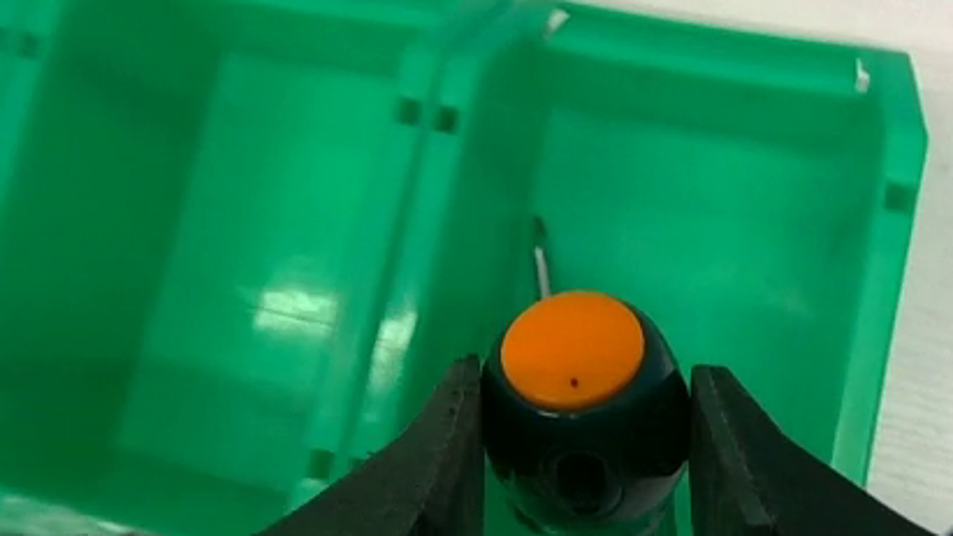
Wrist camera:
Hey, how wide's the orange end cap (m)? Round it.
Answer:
About 0.02 metres, judging by the image.
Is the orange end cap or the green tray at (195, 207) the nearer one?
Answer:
It's the orange end cap.
